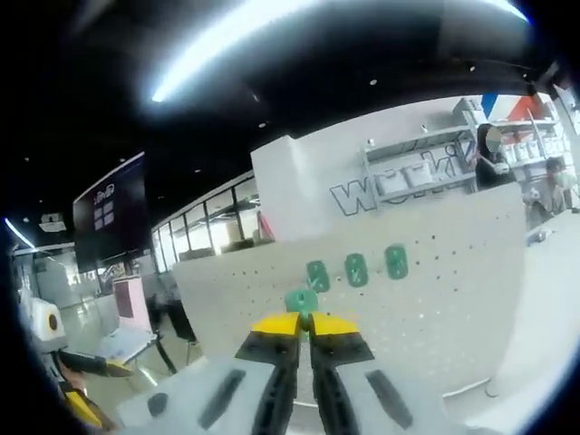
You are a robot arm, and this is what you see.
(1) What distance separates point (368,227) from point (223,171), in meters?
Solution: 3.896 meters
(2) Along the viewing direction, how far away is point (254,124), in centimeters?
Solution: 240.4 centimeters
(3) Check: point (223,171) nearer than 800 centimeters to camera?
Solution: yes
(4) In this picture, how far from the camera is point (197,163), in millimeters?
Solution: 2956 millimeters
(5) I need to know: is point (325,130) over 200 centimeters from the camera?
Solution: yes
